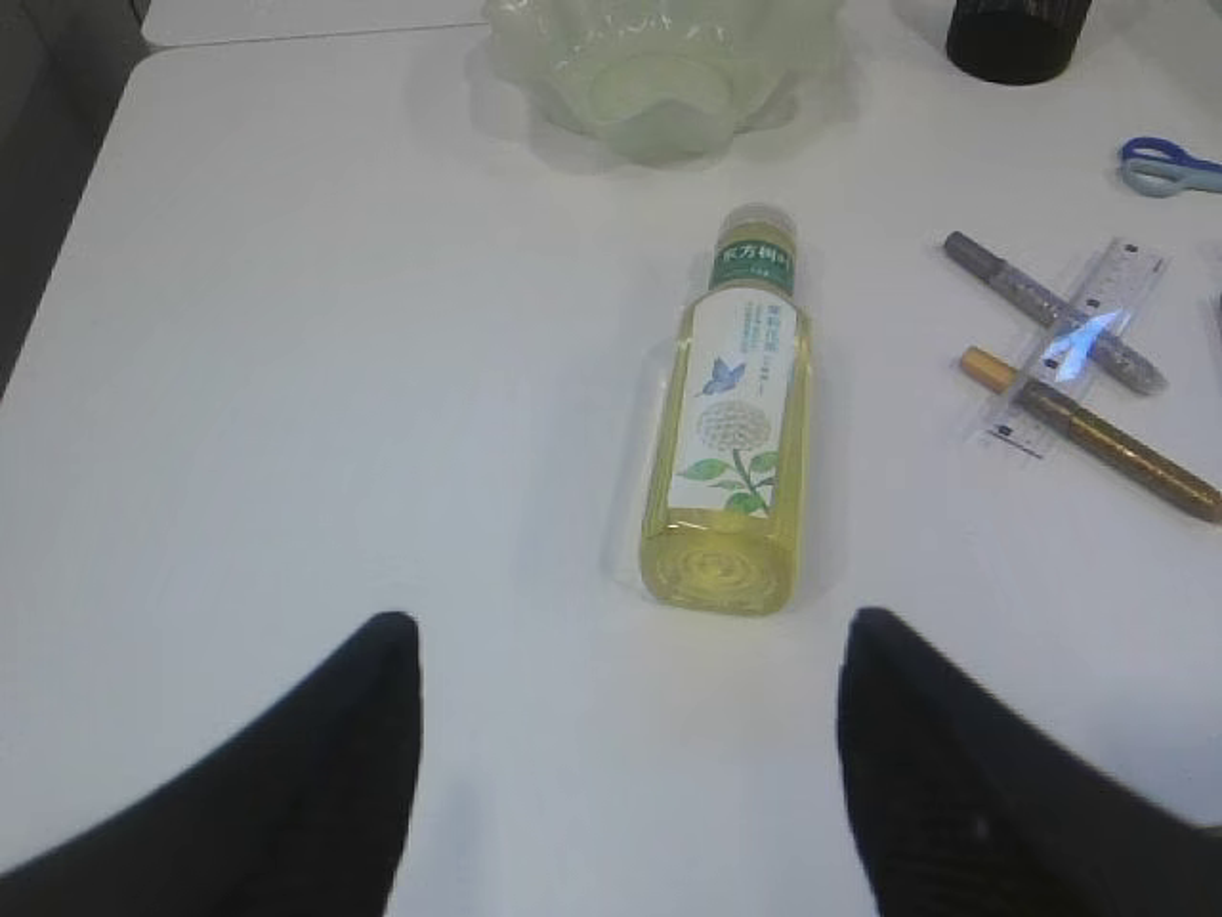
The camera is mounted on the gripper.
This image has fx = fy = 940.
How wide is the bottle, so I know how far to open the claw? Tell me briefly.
About 58 millimeters, judging by the image.
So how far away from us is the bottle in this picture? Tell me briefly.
359 millimeters.
